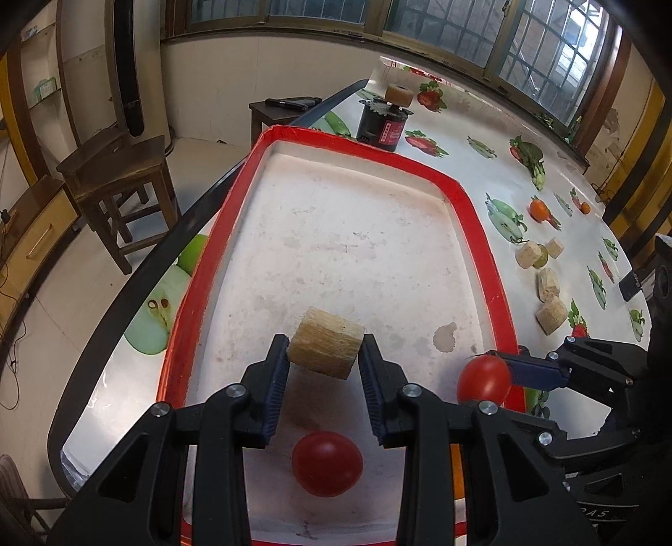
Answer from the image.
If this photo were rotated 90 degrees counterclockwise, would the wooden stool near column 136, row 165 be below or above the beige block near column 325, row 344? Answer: below
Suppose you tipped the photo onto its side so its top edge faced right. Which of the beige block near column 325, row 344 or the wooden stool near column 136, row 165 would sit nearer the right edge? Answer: the wooden stool
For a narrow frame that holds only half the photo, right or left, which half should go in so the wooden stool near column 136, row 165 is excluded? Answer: right
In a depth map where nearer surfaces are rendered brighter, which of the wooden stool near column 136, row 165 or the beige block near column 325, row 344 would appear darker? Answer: the wooden stool
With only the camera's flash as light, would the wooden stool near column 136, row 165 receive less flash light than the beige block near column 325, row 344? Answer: yes
